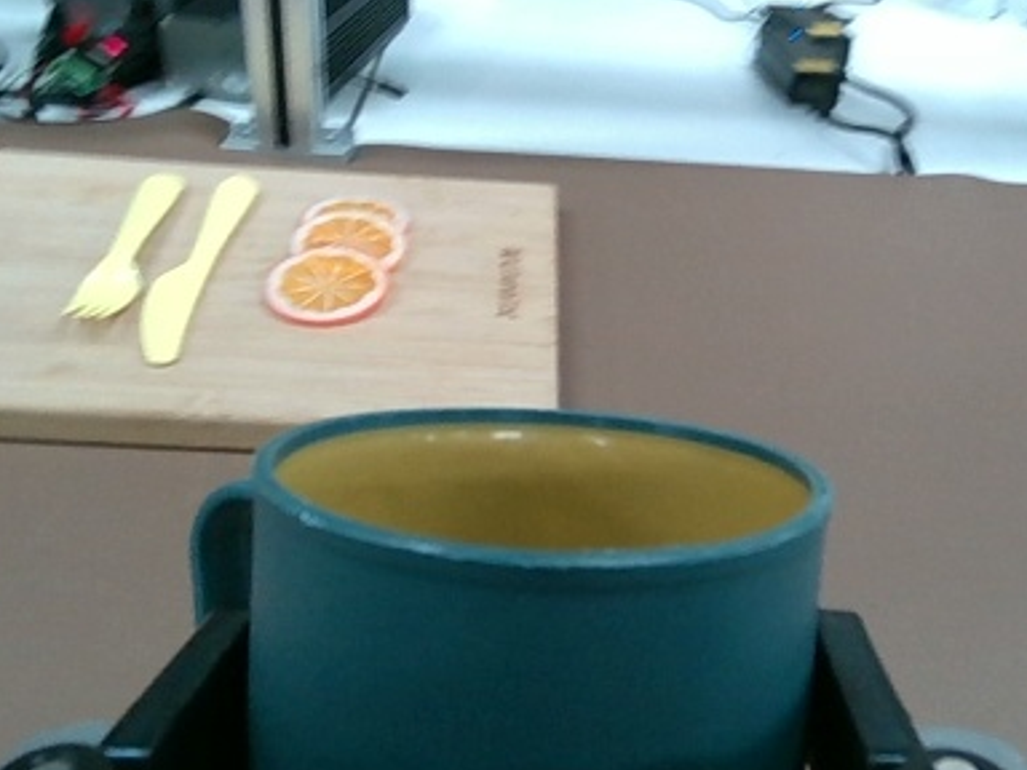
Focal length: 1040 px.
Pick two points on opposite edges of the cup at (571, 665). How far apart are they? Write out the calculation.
Actual span: about 6.7 cm
Endpoints: (250, 665), (811, 665)
Span in the image = 811 - 250 = 561 px
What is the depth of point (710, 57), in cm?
94.8
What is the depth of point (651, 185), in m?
0.67
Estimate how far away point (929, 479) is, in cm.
43.8
